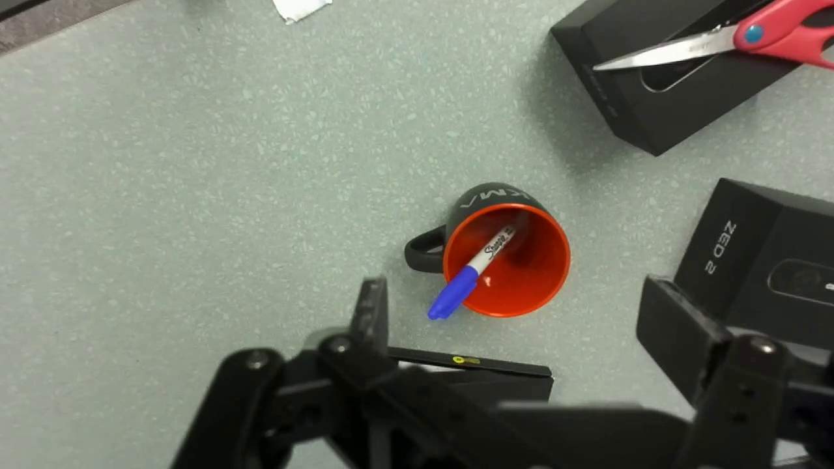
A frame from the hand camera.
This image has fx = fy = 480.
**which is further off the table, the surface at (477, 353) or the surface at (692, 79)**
The surface at (692, 79) is higher.

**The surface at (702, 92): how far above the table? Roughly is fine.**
Its height is 9 cm.

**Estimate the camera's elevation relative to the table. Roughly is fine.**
It's 39 cm up.

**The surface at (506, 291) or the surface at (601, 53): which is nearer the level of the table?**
It's the surface at (506, 291).

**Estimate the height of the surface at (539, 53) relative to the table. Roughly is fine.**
It's 0 cm up.

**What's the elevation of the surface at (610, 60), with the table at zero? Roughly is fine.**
It's 9 cm up.

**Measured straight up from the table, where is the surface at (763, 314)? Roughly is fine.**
Its height is 8 cm.

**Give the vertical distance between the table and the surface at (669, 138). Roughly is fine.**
Its height is 9 cm.

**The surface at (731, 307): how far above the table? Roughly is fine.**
Its height is 8 cm.

